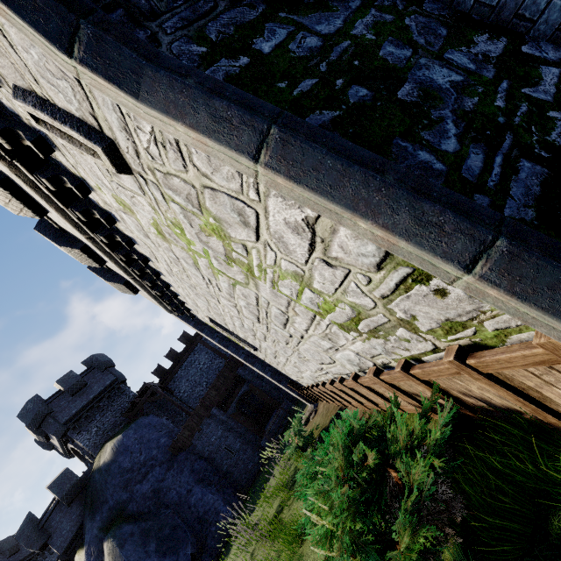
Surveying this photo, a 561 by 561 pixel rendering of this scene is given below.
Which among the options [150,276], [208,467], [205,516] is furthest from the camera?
[208,467]

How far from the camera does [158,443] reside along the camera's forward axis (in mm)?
19125

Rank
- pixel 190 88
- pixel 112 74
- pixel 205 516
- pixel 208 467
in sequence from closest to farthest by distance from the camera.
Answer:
pixel 190 88
pixel 112 74
pixel 205 516
pixel 208 467

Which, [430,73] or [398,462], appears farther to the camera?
[398,462]

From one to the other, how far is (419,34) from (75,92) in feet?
10.5

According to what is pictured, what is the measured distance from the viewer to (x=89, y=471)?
65.8 ft

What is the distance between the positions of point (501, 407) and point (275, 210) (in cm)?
296

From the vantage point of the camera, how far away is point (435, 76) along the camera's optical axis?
226 cm

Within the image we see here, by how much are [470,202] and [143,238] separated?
20.7ft

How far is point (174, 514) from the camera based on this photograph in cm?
1603

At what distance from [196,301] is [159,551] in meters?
14.7

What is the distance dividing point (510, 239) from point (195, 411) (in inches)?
851

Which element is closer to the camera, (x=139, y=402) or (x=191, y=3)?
(x=191, y=3)

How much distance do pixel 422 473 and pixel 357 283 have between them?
1867 millimetres

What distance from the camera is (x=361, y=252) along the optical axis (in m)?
2.25

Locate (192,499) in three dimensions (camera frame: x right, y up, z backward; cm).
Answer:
(-518, -1286, -1650)

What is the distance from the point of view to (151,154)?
2.84 m

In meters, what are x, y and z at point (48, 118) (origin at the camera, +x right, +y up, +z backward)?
(-2.63, 1.83, -3.18)

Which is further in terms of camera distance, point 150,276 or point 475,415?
point 150,276

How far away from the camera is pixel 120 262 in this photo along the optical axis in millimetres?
8484

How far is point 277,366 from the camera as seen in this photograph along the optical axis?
40.0 feet

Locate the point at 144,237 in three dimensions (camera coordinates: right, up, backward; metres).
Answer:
(-2.96, 0.94, -6.09)

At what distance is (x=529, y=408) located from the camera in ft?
7.81
